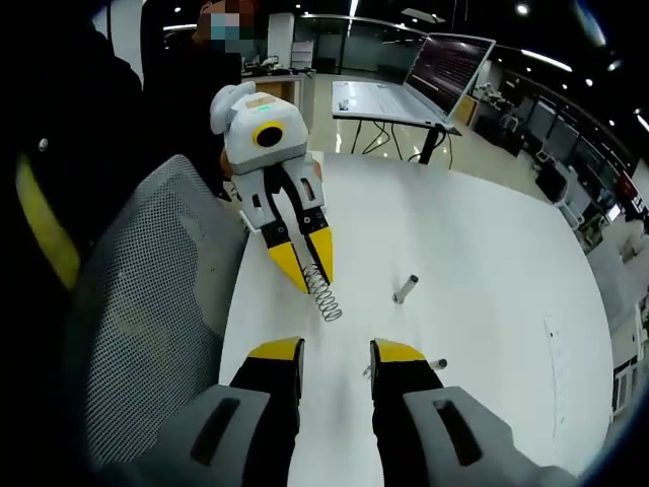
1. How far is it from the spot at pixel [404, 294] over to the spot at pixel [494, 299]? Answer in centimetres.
19.2
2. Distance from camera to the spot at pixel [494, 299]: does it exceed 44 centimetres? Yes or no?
no
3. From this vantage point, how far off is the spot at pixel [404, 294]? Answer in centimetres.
26.0
